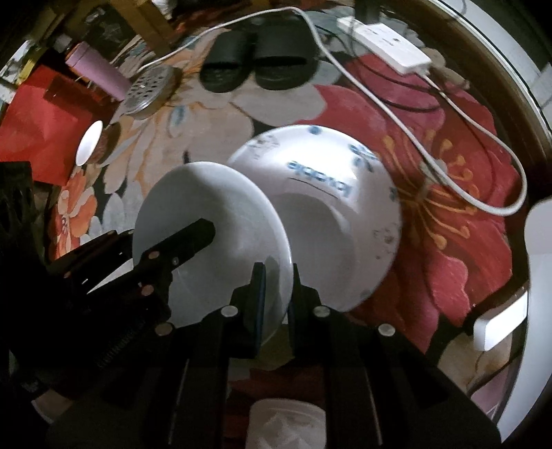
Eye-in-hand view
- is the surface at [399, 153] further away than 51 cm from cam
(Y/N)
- N
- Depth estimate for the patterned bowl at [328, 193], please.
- From the look of it, the patterned bowl at [328, 193] is 21.3 cm from the camera.
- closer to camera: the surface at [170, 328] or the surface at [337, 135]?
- Of the surface at [170, 328] and the surface at [337, 135], the one in front from the camera's view is the surface at [170, 328].
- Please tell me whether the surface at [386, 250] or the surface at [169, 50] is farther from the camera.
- Between the surface at [386, 250] and the surface at [169, 50], the object deeper in the scene is the surface at [169, 50].
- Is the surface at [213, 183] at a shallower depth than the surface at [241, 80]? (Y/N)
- Y
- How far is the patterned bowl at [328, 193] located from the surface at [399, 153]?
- The 3D distance between the patterned bowl at [328, 193] and the surface at [399, 153] comes to 12.3 cm.
